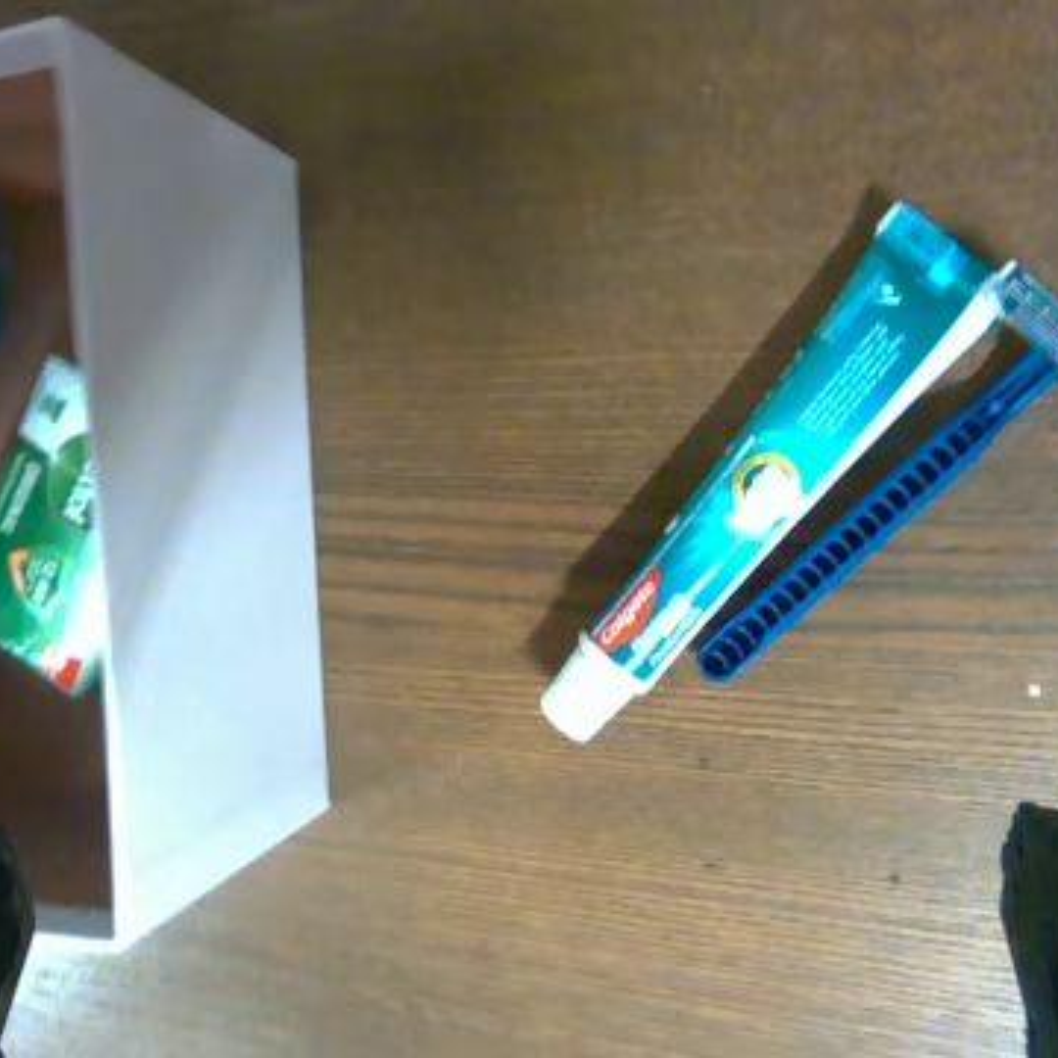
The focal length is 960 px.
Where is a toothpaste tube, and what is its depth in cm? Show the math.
Pixel: (915, 310)
Edges: (631, 698), (957, 244)
Size in the image = √((957 - 631)² + (698 - 244)²) = 559 px
Physical size ≈ 12.9 cm
Depth = focal length · physical size / size in the image = 960 · 12.9 / 559 = 22.2 cm
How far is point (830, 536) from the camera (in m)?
0.225
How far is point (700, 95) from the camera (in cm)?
24.2
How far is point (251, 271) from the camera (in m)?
0.252
